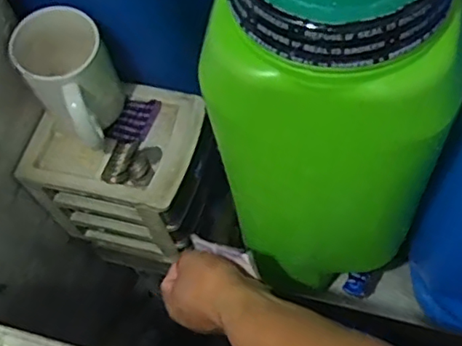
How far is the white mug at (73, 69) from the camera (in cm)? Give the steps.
Endpoints: (17, 24), (104, 144)
Real size ≈ 14.3 cm
Size in pixels = √((104 − 17)² + (144 − 24)²) = 148 px
Focal length ≈ 560 px
Distance from the camera = focal length × real size ÷ size in pixels = 560 × 14.3 ÷ 148 = 54.1 cm
